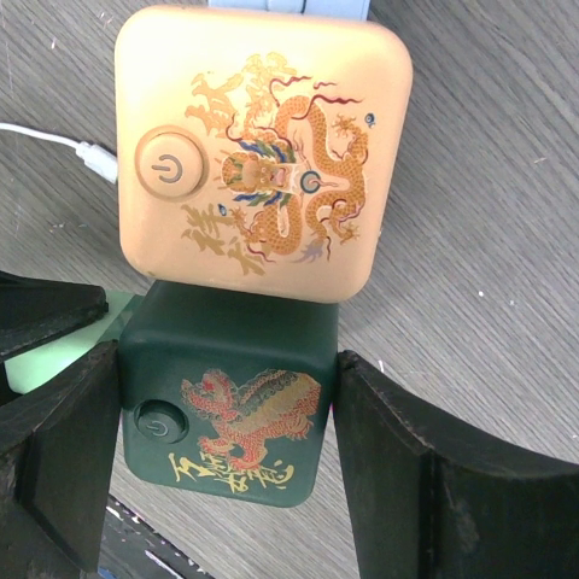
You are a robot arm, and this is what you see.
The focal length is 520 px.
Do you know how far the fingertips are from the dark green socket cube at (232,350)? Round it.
2 cm

